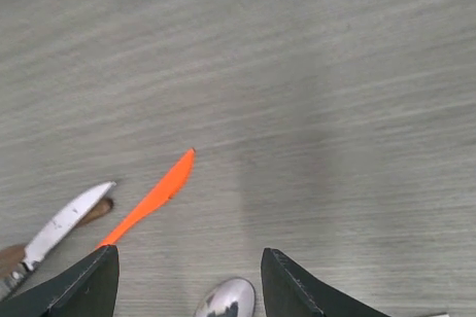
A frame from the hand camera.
Still short of the orange knife at [174, 180] after the jaws advance 5 centimetres straight ahead? (Y/N)
Y
Operator question: is the silver knife at [71, 214] on the right of the gripper? (Y/N)
N
Do I correct left or right to get aligned with the brown fork at [4, 260]? Tell me briefly.
My answer: left.
How far ahead of the fingertips is the brown fork at [4, 260], measured along the gripper's pointing direction? Tell me briefly.
Approximately 11.0 centimetres.
In gripper-forward terms, how far away is the silver knife at [71, 214] from the tips? Tell me briefly.
Roughly 11.0 centimetres ahead of the tips.
